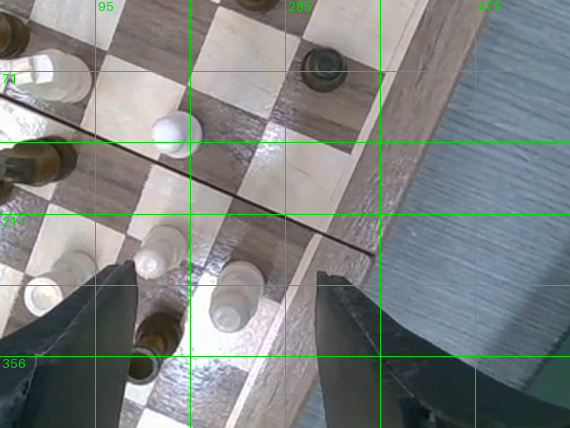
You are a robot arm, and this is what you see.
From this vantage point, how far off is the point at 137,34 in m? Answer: ~0.22 m
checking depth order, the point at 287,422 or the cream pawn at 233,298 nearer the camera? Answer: the cream pawn at 233,298
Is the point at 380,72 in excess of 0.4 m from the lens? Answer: no
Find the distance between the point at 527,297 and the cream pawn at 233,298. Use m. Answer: ~0.12 m
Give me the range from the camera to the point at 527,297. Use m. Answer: ~0.26 m
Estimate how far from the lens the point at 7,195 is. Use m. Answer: ~0.23 m
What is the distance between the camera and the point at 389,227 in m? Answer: ~0.23 m
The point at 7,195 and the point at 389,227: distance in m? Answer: ~0.14 m
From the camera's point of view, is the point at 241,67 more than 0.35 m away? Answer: no
